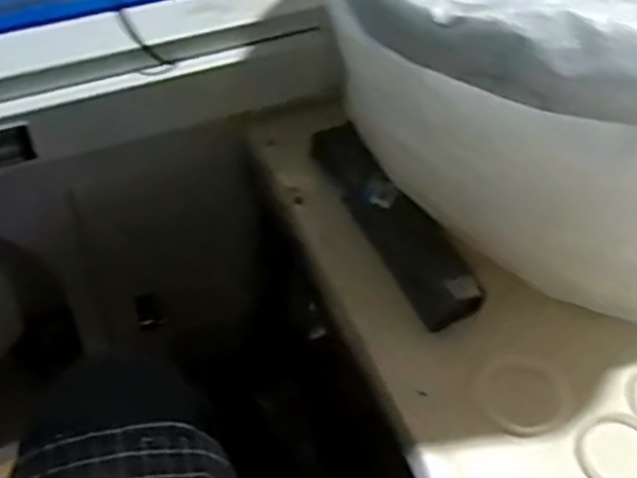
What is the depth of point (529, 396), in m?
0.559
